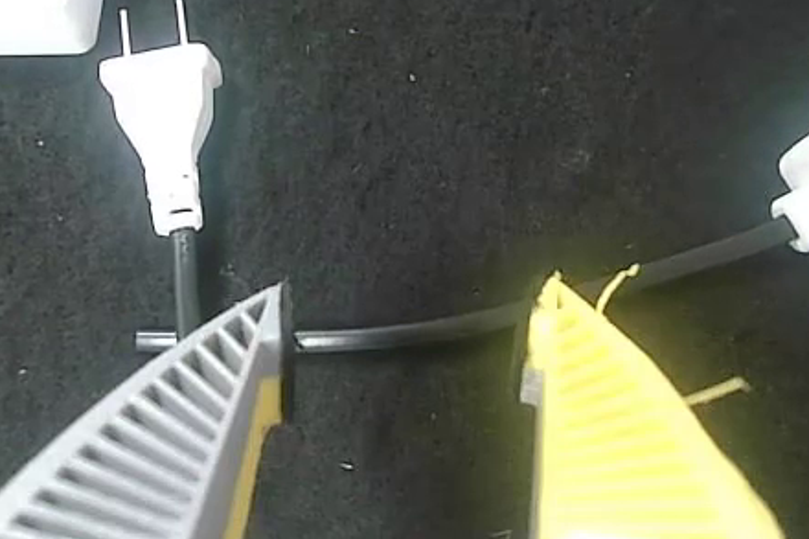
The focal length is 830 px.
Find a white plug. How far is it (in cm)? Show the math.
Pixel: (160, 87)
Edges: (125, 132), (211, 100)
Size in the image = √((211 − 125)² + (132 − 100)²) = 92 px
True size ≈ 1.9 cm
Depth = focal length × true size / size in the image = 830 × 1.9 / 92 = 17.1 cm
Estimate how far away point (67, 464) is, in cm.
9.3
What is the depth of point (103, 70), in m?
0.181
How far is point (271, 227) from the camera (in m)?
0.183
